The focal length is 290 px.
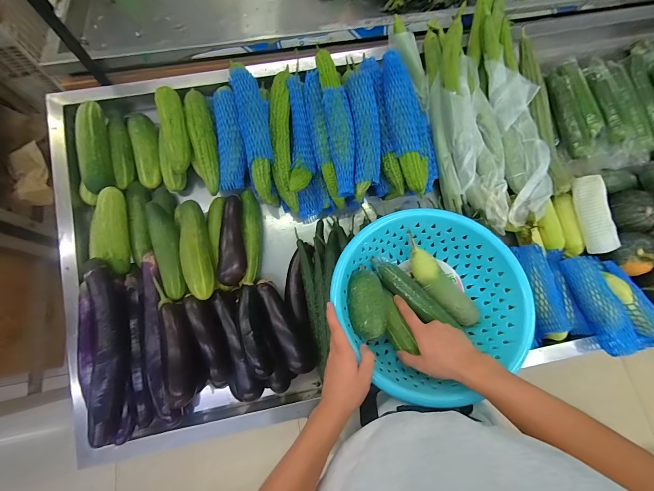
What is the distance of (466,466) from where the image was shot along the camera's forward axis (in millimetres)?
278

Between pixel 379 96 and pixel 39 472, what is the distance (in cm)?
176.8

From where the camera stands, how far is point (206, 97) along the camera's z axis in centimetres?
70.3

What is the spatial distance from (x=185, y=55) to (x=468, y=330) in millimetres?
932

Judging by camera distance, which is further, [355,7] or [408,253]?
[355,7]

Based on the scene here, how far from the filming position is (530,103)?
0.732 meters

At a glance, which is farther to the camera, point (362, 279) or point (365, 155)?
point (365, 155)

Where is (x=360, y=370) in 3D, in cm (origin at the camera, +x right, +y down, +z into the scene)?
(4.9, 18.4, 42.4)

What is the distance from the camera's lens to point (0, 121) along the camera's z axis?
1243 millimetres

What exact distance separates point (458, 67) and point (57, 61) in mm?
996

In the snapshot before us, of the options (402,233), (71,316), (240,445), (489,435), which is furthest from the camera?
(240,445)

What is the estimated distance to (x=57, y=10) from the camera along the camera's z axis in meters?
0.767

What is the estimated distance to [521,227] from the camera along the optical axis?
0.710m

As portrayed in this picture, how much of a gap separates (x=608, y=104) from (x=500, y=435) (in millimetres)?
878

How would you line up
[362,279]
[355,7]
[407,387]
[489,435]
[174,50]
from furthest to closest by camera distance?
[355,7]
[174,50]
[362,279]
[407,387]
[489,435]

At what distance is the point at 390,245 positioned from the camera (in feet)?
1.923

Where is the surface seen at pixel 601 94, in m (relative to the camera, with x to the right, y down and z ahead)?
(0.703, -0.385, 0.738)

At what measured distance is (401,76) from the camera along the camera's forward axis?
62.4 cm

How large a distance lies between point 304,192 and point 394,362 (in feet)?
1.397

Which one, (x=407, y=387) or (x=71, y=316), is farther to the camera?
(x=71, y=316)

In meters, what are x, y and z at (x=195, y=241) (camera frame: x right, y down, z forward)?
(-0.289, -0.008, 0.632)

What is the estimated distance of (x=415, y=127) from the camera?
638 mm

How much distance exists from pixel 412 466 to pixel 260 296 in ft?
1.403
